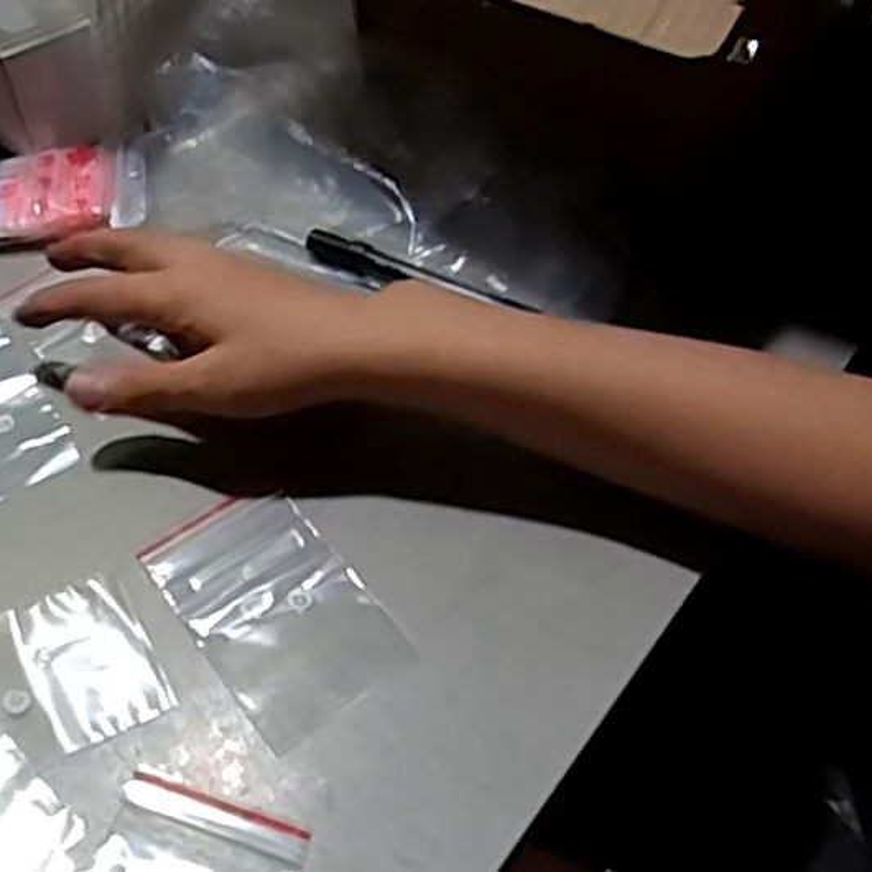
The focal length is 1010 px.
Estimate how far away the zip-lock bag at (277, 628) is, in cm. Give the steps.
Endpoints: (206, 512), (346, 705)
True span ≈ 9.8 cm
Span in pixels = √((346 − 206)² + (705 − 512)²) = 238 px
Distance from the camera = focal length × true span / span in pixels = 1010 × 9.8 / 238 = 41.6 cm
